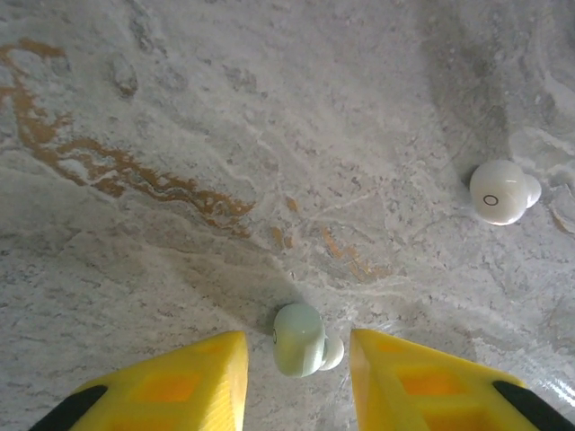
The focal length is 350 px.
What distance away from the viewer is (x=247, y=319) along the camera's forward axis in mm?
101

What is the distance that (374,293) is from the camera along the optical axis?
117 millimetres

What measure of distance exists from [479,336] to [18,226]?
0.543ft

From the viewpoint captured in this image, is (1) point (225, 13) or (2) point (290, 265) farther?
(2) point (290, 265)

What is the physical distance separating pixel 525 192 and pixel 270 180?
3.03 inches

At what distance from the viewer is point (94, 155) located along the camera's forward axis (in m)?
0.07

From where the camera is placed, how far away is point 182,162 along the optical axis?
79 mm

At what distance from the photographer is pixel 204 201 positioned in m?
0.08

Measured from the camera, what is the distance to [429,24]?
0.09 m

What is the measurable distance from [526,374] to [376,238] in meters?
0.14

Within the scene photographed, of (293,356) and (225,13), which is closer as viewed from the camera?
(225,13)

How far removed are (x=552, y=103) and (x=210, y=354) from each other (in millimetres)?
131

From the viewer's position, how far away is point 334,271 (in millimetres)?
107

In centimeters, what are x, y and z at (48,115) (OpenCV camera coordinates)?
(-4.6, -1.9, 6.6)

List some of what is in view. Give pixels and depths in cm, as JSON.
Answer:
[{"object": "mint earbud", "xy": [299, 338], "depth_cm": 9.3}]

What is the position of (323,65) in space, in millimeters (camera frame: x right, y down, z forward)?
(8, -35, 83)

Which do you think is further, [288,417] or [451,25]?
[288,417]

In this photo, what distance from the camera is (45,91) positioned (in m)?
0.07
